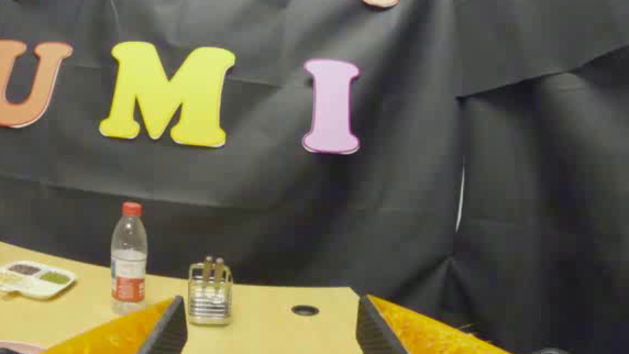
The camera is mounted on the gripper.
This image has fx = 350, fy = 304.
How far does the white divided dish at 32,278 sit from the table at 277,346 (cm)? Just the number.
49.7
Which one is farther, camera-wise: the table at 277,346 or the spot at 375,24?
spot at 375,24
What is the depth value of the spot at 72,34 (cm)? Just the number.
80.1
